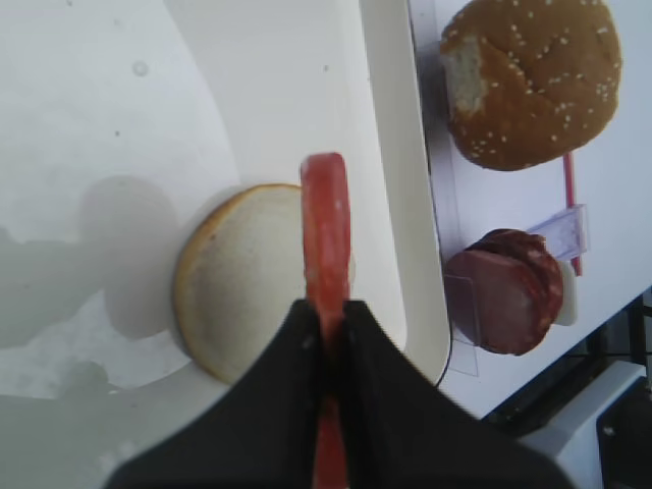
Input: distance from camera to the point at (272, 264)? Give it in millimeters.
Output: 213
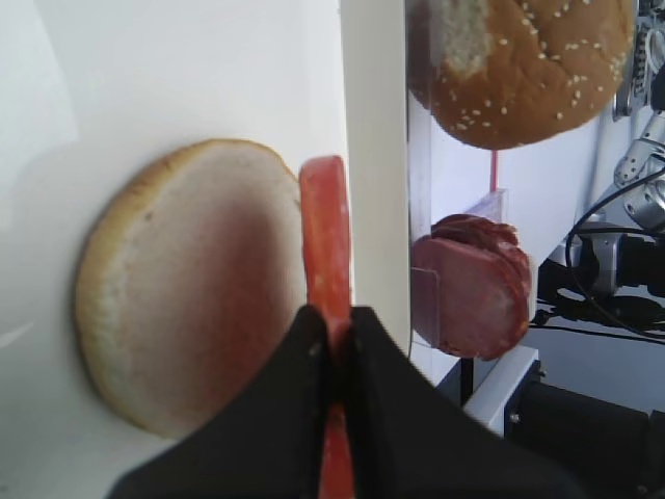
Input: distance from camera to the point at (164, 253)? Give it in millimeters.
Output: 130
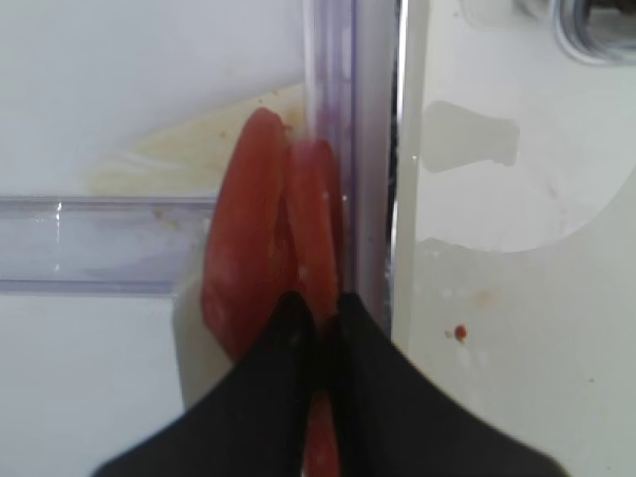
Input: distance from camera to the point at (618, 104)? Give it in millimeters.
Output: 141
